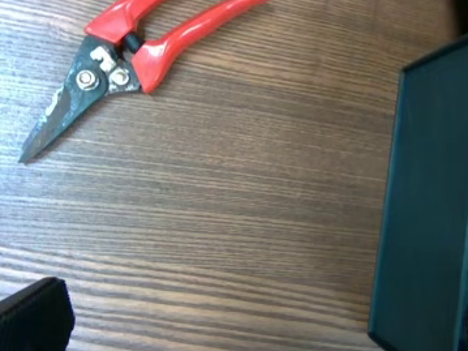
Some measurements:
Is my end effector aligned on the pliers inside 2 inches? Return a boolean.
False
Need depth of the pliers from the camera. Tell me briefly.
9.6 inches from the camera.
